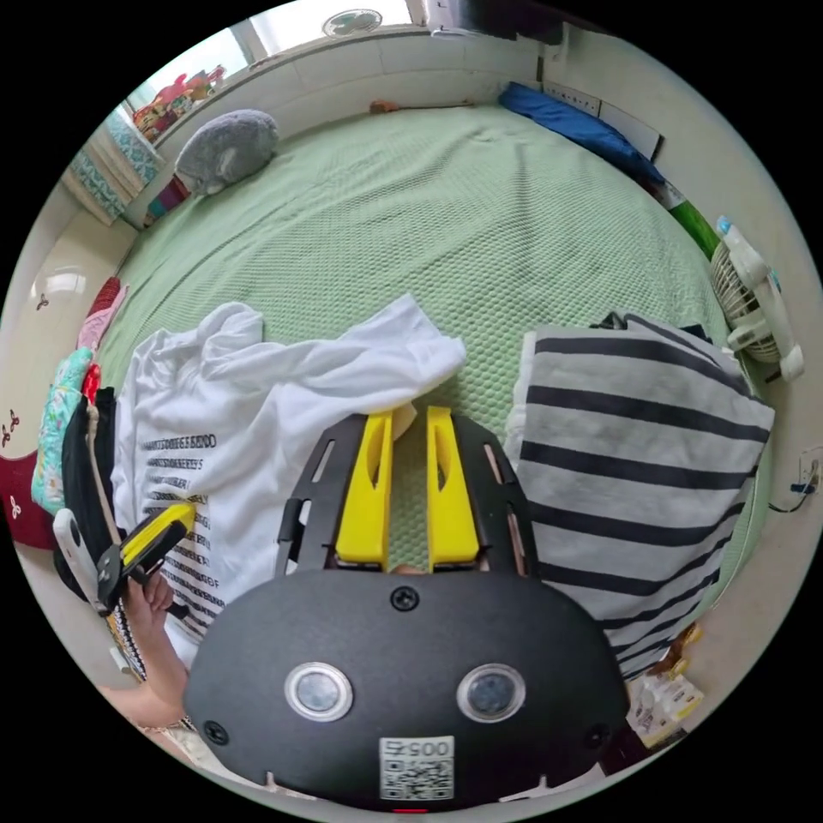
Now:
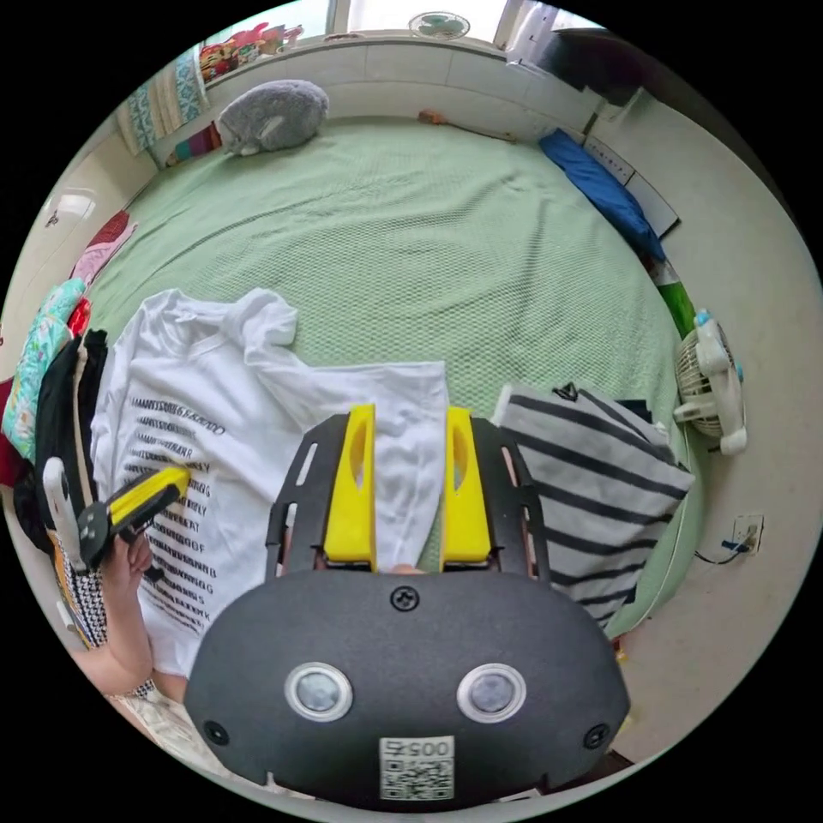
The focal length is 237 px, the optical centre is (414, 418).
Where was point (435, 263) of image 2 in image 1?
[409, 223]
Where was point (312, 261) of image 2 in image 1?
[279, 261]
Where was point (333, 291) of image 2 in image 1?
[303, 282]
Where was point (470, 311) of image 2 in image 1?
[461, 259]
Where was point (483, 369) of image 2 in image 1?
[493, 321]
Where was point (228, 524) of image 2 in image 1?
[232, 557]
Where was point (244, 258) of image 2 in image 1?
[218, 281]
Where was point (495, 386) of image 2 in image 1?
[514, 338]
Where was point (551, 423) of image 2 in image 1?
[602, 365]
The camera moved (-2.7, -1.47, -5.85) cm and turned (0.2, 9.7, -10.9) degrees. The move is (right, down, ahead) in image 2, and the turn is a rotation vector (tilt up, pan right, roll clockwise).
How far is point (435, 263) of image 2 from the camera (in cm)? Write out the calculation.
In image 1: (409, 223)
Lens distortion: too large to triangulate
Depth ~ 27.2 cm
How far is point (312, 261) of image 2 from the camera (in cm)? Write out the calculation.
In image 1: (279, 261)
Lens distortion: too large to triangulate
Depth ~ 25.8 cm
